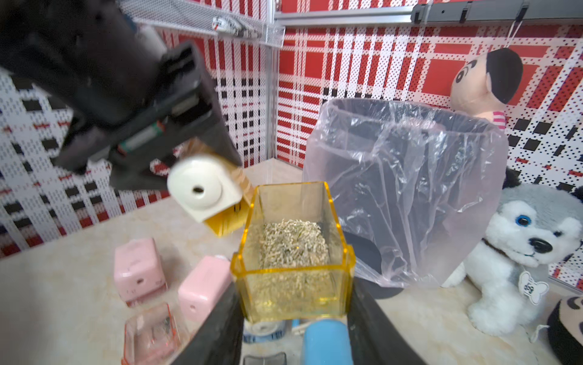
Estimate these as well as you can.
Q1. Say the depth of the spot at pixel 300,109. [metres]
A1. roughly 0.756 metres

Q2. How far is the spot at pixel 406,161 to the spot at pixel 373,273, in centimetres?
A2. roughly 16.7 centimetres

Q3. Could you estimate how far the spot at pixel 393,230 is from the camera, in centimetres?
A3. roughly 25.6 centimetres

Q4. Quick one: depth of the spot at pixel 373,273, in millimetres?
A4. roughly 301 millimetres

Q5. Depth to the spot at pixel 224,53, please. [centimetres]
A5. roughly 61.2 centimetres

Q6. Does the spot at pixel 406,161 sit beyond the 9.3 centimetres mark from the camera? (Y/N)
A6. Y

